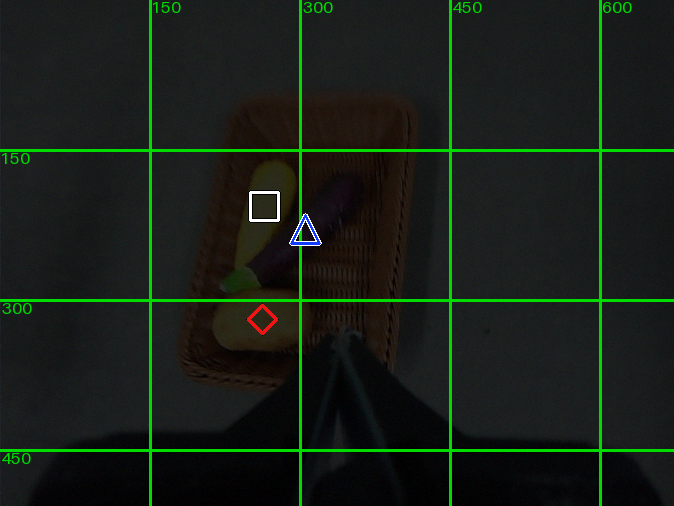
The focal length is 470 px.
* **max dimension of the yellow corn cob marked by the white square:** 9.6 centimeters
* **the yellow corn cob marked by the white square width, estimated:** 4.3 centimeters
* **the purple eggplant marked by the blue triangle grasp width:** 3.3 centimeters
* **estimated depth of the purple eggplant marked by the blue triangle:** 43.0 centimeters
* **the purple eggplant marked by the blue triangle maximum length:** 15.1 centimeters
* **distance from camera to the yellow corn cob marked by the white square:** 45.3 centimeters
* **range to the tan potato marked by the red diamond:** 40.9 centimeters
